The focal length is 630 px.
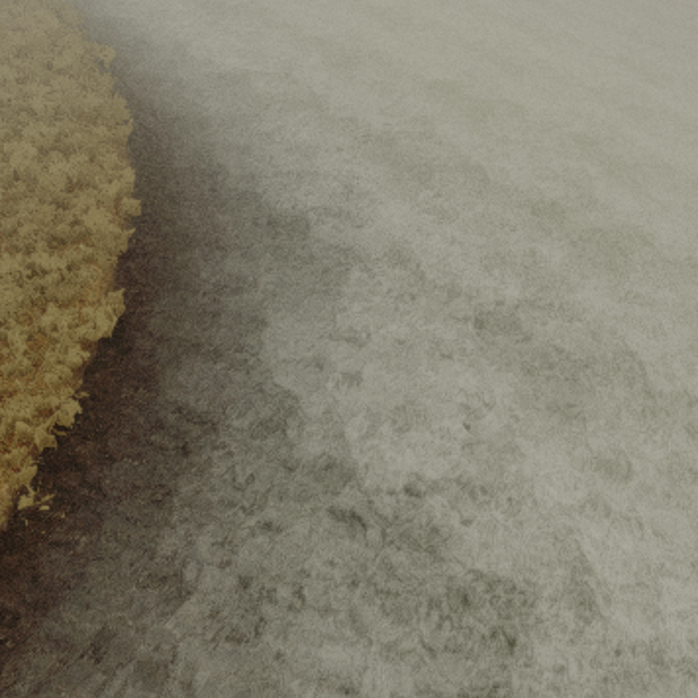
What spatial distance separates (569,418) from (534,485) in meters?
1.74

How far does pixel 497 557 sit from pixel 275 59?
54.7ft

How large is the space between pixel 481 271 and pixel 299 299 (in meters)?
4.37

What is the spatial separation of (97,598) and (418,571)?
4.10 m

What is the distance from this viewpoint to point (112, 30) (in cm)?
1867

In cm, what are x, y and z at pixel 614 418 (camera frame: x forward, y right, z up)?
(1178, 497, -124)

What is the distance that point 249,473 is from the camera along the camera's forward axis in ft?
31.9

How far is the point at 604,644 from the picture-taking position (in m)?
9.09

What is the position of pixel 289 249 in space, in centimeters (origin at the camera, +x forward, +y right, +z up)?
(1320, -124, 215)

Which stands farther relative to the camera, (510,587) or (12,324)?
(12,324)

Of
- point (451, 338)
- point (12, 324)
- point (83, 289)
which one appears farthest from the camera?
point (451, 338)

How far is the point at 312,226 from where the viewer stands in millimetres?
13892

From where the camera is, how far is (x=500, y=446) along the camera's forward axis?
10.9 m

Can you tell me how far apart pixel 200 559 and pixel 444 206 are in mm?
10121

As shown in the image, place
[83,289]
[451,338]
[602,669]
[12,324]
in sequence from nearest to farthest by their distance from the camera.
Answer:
[602,669] < [12,324] < [83,289] < [451,338]

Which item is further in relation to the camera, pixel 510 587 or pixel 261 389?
pixel 261 389

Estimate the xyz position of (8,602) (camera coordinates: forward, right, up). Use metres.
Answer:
(8.10, -3.91, -2.84)

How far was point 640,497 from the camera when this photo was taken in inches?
423

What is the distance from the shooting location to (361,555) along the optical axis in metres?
9.26

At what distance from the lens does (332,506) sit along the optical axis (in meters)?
9.64

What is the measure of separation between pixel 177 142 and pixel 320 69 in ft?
23.2

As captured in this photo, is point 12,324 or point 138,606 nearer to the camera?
point 138,606

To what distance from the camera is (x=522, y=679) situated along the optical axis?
862 cm
